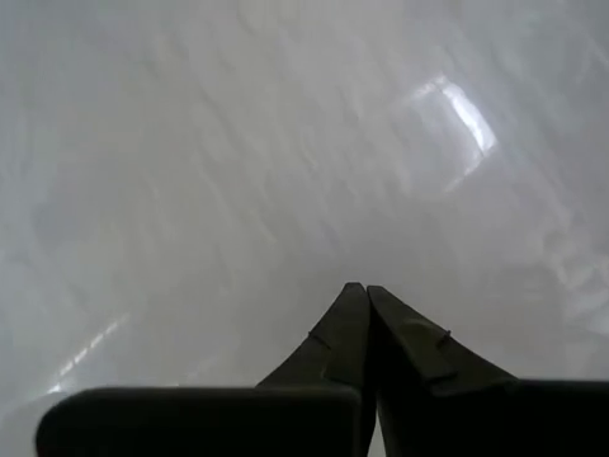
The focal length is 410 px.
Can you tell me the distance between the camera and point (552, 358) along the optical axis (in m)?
0.136

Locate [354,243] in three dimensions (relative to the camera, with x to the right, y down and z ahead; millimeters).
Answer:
(19, 5, 153)

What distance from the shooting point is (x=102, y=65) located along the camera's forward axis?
17.9 centimetres

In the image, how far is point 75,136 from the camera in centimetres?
18.2

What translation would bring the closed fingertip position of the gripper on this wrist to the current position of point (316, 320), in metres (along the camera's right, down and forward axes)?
(-0.011, 0.016, 0.047)

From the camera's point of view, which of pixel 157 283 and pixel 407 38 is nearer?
pixel 407 38

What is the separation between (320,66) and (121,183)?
0.096 metres

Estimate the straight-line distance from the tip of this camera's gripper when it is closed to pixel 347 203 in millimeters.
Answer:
53

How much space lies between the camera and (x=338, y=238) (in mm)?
154

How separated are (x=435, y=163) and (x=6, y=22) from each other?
0.658 ft

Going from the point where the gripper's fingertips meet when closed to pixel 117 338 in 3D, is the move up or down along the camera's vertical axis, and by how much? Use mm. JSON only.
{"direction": "down", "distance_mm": 28}

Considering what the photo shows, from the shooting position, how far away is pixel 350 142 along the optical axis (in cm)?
15.4

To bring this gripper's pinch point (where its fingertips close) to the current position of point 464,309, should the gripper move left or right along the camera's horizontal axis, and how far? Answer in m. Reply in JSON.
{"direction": "right", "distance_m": 0.041}

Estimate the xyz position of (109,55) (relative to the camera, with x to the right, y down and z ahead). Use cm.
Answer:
(-8.3, -7.4, 17.9)

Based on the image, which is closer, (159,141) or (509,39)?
(509,39)

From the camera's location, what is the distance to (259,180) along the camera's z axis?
162 mm

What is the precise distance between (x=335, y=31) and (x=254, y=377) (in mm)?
138

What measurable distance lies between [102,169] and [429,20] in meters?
0.145

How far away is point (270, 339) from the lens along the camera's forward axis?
0.160 meters

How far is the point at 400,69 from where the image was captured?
0.150m

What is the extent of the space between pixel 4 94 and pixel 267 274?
0.485ft

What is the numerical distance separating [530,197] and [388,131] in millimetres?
55

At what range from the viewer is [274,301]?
0.523 ft

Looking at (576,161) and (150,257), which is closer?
(576,161)

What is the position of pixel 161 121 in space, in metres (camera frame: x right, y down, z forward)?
(-0.059, -0.044, 0.172)
